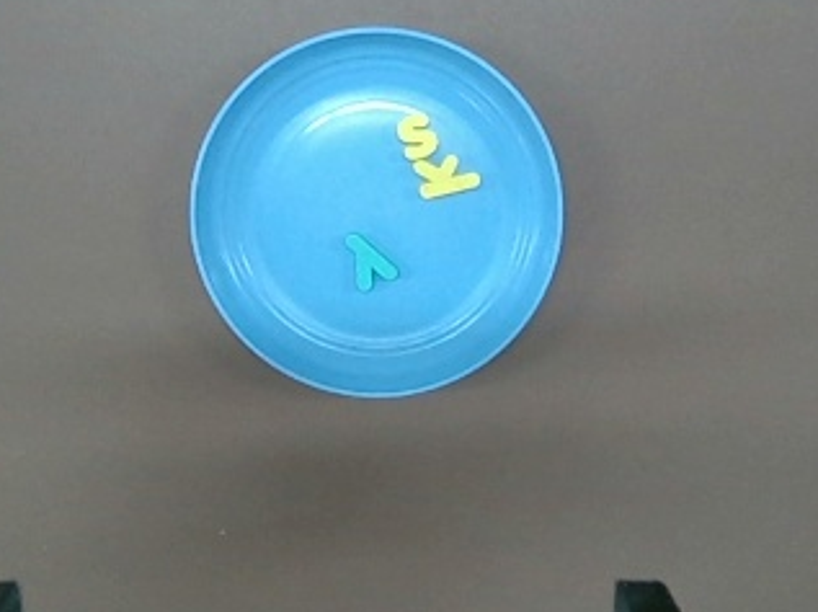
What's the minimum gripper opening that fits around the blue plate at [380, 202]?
The real-world width of the blue plate at [380, 202] is close to 7.6 inches.

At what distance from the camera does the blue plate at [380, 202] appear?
Seen from the camera, the blue plate at [380, 202] lies at a depth of 21.3 inches.

